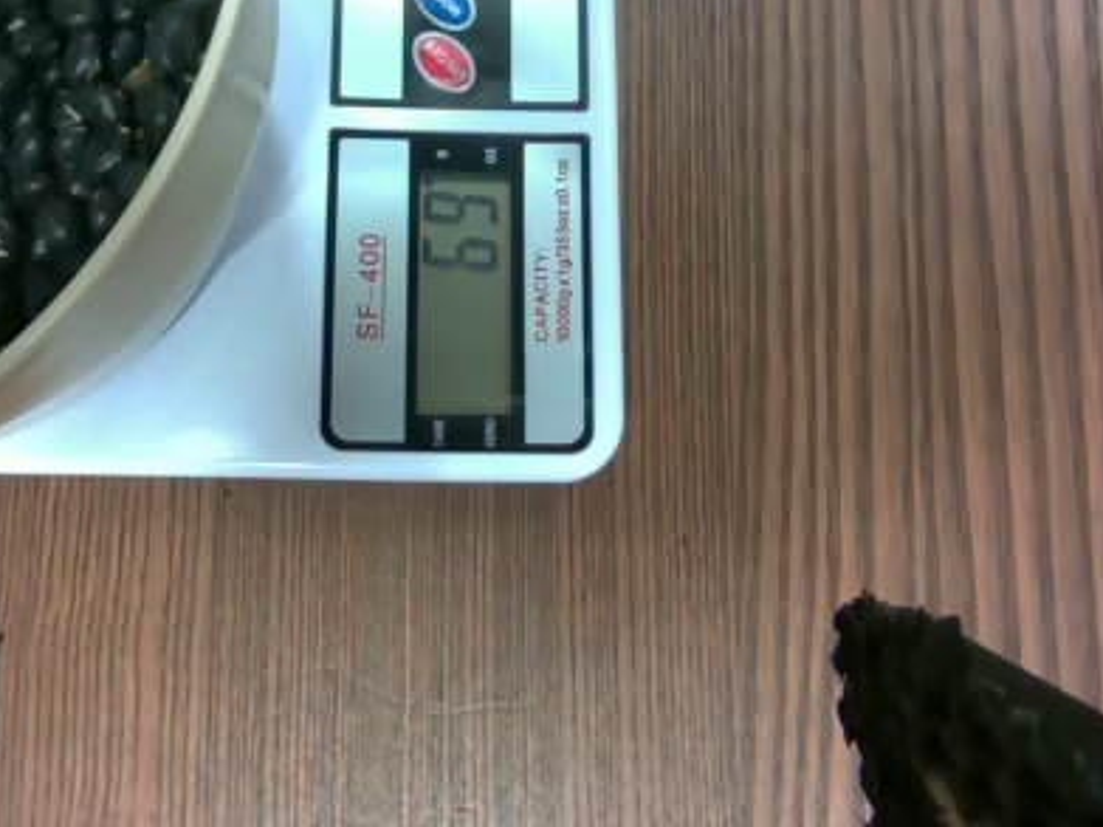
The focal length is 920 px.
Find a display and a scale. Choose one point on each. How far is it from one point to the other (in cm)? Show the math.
Display: pixel (466, 201), depth: about 19.6 cm
Scale: pixel (390, 348), depth: about 19.1 cm
Gap across the image: about 3.5 cm
Depth gap = 19.6 - 19.1 = 0.5 cm
Straight-line distance = sqrt(gap across the image^2 + depth gap^2) = sqrt(3.5^2 + 0.5^2) = 3.5 cm
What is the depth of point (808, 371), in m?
0.20
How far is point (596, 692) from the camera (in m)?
0.20
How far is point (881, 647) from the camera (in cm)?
9.6
